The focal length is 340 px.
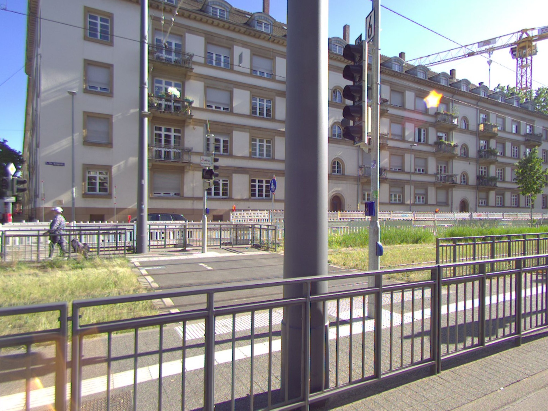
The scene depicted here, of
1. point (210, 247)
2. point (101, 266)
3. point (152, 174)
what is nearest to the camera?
point (101, 266)

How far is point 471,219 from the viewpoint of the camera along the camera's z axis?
71.9 ft

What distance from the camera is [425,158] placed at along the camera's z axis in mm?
36147

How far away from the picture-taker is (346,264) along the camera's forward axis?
30.8ft

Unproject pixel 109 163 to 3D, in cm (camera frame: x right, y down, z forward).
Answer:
(-1061, -259, 2235)

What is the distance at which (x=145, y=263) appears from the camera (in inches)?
376

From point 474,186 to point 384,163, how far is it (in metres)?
15.2

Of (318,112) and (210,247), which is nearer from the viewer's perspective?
(318,112)

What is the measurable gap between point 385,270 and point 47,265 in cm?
863

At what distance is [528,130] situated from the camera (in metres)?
44.4

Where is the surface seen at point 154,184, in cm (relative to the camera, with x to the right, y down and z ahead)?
(-820, -137, 2376)

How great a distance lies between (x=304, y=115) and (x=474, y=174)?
44.8 metres

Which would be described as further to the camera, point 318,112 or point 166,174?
point 166,174

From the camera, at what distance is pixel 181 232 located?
13.1 m

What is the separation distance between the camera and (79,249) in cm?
1009

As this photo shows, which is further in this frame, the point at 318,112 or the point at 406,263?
the point at 406,263

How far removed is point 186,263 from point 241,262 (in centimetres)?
149

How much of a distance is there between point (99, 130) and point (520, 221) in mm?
30840

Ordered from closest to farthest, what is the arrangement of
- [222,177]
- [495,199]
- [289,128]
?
1. [289,128]
2. [222,177]
3. [495,199]

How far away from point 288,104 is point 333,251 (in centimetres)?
968

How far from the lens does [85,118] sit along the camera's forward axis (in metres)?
22.0

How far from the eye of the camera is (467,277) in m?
7.33

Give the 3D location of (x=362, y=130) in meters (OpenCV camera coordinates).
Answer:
(1.29, -1.05, 4.85)
